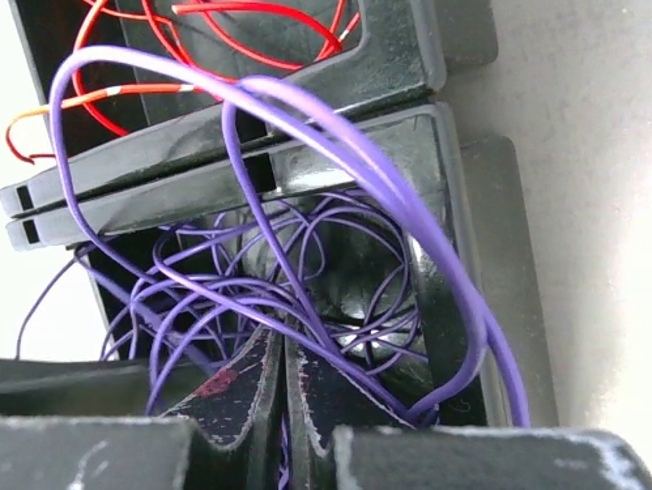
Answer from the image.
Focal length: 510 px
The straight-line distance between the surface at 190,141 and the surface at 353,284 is 9.2 cm.
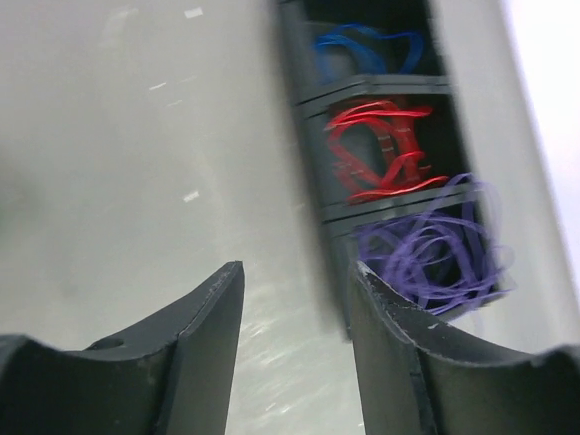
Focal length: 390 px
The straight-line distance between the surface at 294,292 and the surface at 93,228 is 19.4 cm.
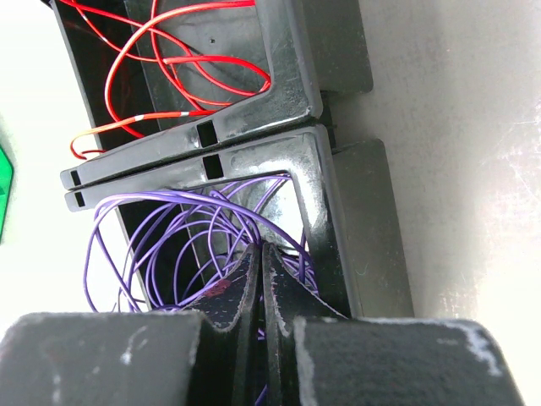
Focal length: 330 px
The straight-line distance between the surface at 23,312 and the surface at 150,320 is 69.3 cm.
